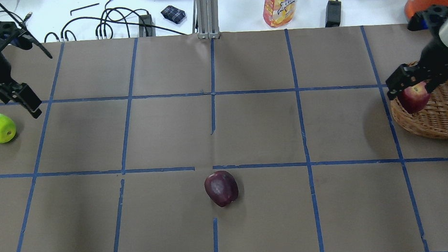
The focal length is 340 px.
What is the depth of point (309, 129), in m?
0.92
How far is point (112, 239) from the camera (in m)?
0.82
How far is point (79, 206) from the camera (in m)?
0.86
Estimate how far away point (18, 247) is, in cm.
82.7
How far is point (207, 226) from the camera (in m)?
0.82
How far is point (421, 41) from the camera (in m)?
1.02
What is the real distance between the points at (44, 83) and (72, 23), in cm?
33.4
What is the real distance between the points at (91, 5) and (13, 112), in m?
0.57
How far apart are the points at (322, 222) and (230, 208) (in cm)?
22.3
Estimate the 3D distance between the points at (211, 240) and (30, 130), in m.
0.61
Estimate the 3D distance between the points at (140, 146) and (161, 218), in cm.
21.7
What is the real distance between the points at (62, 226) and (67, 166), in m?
0.17
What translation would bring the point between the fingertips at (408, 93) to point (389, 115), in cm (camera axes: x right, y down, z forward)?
4.0, 2.3, 15.6
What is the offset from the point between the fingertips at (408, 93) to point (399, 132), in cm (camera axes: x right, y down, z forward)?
5.9, 7.4, 14.0
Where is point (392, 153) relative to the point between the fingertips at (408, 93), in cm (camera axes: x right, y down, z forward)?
2.5, 13.1, 11.0
